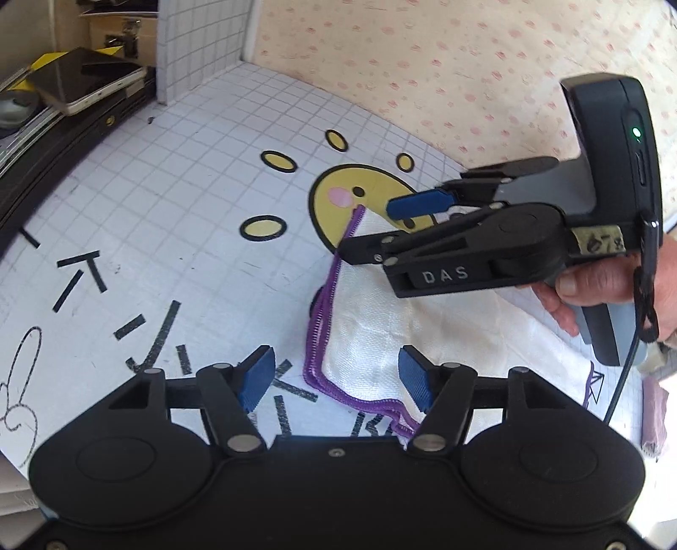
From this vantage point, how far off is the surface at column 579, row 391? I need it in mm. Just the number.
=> 238
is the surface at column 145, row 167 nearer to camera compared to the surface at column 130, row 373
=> no
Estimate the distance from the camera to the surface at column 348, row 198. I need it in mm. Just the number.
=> 248
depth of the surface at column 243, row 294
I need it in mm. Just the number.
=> 183
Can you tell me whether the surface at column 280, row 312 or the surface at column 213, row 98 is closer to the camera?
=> surface at column 280, row 312
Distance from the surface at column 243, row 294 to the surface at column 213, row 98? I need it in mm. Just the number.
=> 214
